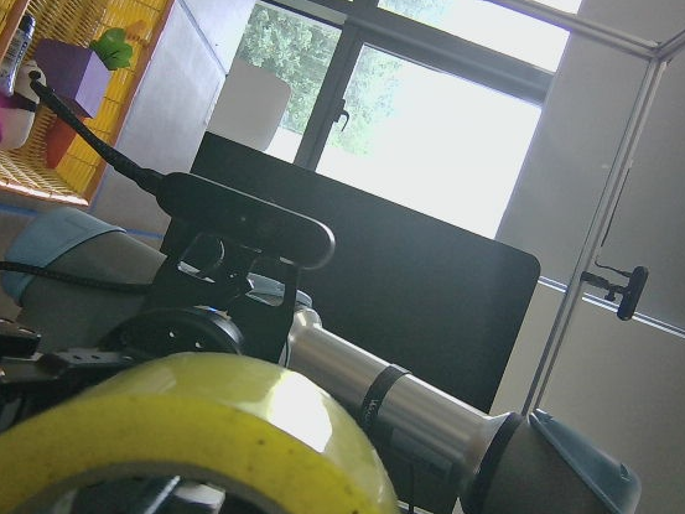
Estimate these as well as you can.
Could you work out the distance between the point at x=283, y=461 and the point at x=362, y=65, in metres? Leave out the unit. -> 2.707
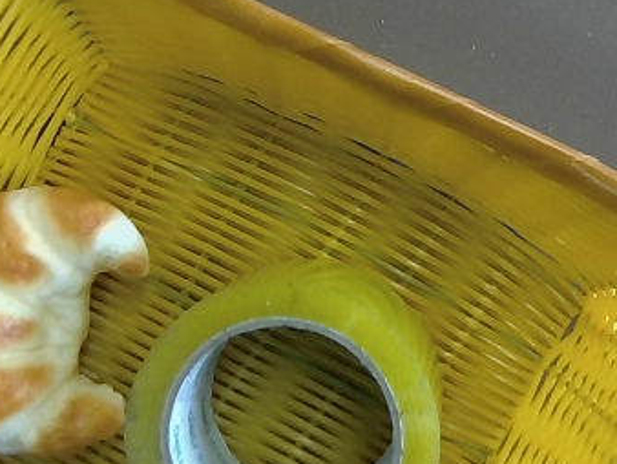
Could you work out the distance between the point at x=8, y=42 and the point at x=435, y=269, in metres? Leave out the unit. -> 0.181
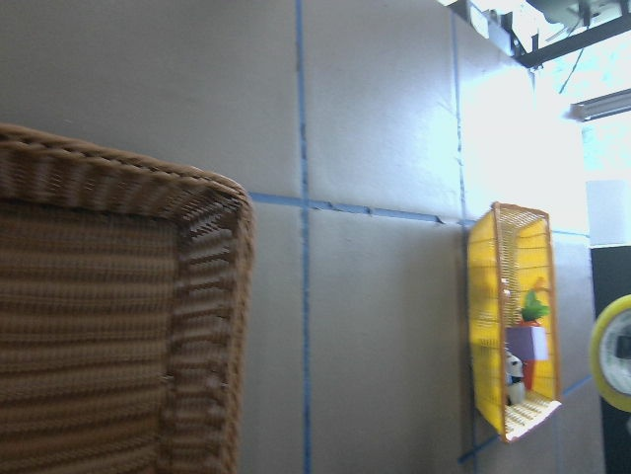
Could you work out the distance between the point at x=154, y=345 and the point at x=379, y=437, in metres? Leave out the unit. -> 0.348
